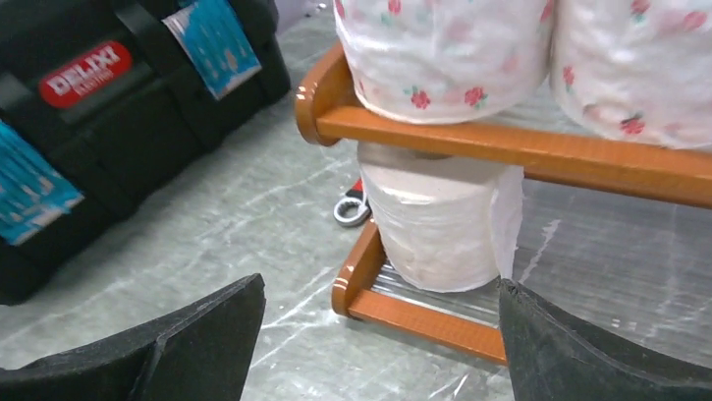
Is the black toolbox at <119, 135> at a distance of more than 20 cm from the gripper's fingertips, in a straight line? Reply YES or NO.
YES
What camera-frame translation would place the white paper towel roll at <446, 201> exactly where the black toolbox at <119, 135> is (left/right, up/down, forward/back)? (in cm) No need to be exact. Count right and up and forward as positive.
-29, +8, +16
